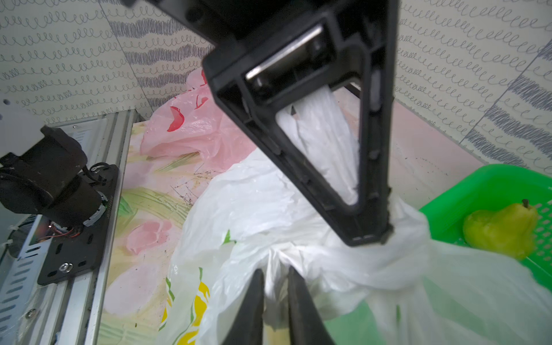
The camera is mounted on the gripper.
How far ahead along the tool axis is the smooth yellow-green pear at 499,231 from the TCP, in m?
approx. 0.129 m
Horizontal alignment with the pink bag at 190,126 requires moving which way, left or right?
left
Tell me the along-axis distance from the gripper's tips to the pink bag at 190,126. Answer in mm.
approx. 294 mm
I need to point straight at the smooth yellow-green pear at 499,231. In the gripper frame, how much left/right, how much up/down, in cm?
29.1 cm right / 9.2 cm down
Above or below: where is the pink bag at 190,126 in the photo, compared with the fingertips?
above
